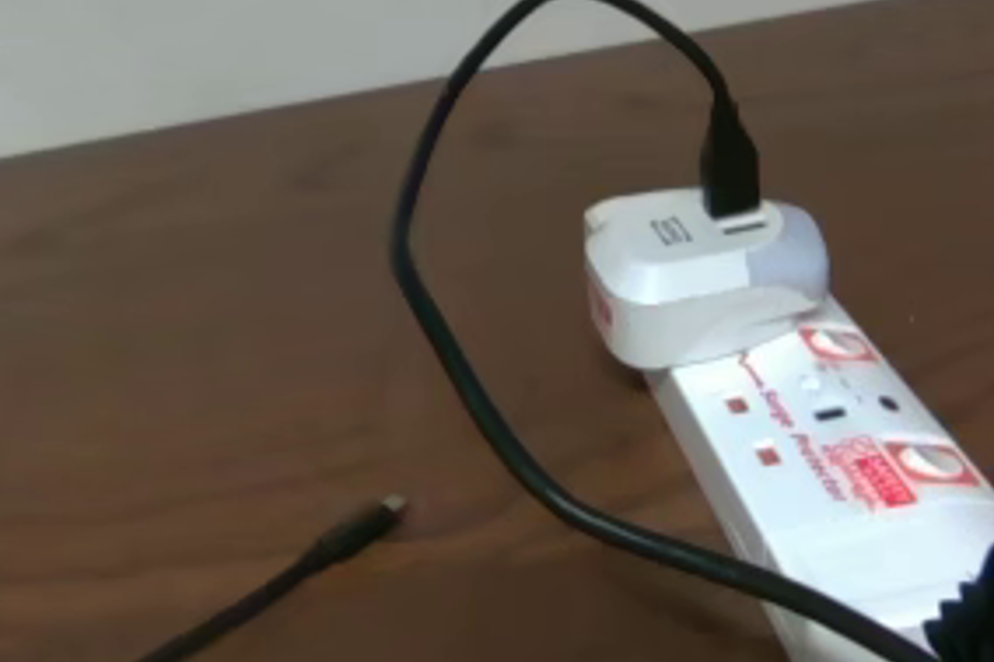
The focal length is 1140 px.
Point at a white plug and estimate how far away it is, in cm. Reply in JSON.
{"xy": [701, 285], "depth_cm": 33.0}
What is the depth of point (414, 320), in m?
0.428
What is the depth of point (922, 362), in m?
0.364
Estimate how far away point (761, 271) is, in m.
0.331
